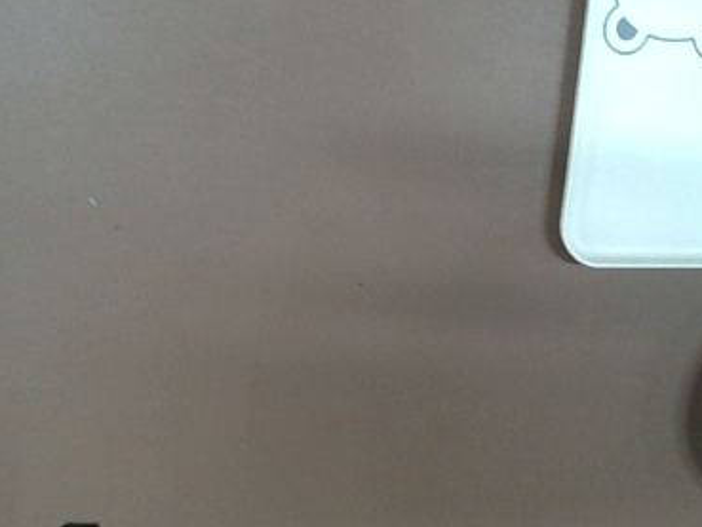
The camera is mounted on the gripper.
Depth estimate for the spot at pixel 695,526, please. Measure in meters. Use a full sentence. The spot at pixel 695,526 has a depth from the camera of 0.644 meters.
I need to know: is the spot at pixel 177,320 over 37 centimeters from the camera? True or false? True.
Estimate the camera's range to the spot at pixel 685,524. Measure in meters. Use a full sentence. From where the picture was taken, the spot at pixel 685,524 is about 0.642 meters away.
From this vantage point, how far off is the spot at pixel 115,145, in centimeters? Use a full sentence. Along the camera's viewing axis, the spot at pixel 115,145 is 49.3 centimeters out.
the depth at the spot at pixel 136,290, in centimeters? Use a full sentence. The spot at pixel 136,290 lies at roughly 51.9 centimeters from the camera.
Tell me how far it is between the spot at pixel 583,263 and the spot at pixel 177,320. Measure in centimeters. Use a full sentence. The spot at pixel 583,263 and the spot at pixel 177,320 are 30.6 centimeters apart.
